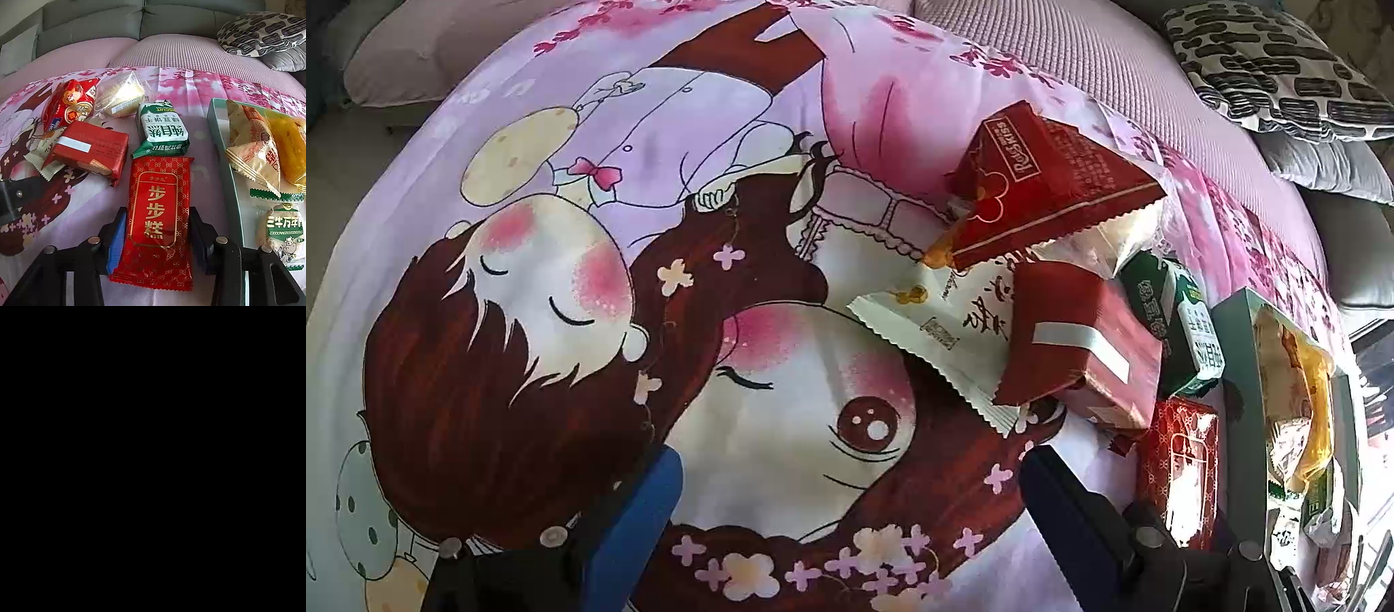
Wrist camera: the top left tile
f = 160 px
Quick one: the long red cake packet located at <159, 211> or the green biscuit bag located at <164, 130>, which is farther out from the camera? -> the green biscuit bag
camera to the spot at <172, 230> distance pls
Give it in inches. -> 3.8 inches
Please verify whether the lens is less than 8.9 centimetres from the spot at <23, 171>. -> no
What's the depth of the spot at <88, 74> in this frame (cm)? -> 28.9 centimetres
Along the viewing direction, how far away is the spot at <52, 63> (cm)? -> 44.6 centimetres
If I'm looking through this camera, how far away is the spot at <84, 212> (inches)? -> 4.6 inches
